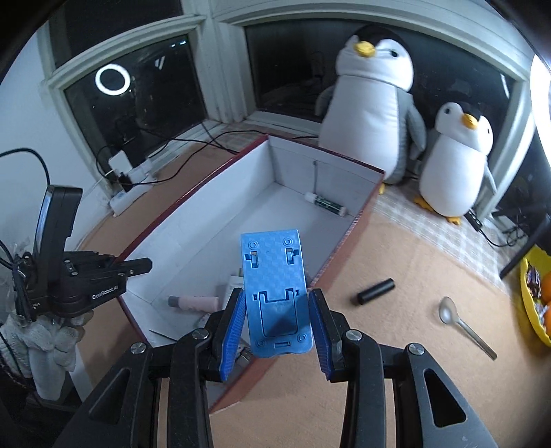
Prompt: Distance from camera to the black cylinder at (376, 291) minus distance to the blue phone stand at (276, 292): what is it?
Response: The black cylinder at (376, 291) sits 124 millimetres further back.

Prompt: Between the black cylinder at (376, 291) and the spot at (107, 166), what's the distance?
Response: My estimate is 587 millimetres.

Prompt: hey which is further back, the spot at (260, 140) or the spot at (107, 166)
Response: My answer is the spot at (107, 166).

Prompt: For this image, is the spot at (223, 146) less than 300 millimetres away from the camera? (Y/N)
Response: N

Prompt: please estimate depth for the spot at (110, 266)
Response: It's roughly 188 millimetres from the lens.

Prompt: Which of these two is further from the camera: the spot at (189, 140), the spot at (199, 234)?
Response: That's the spot at (189, 140).

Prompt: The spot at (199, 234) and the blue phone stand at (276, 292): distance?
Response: roughly 219 millimetres

